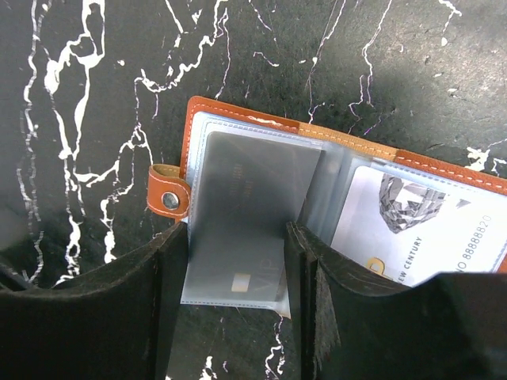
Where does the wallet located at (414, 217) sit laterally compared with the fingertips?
right: 7.2 cm
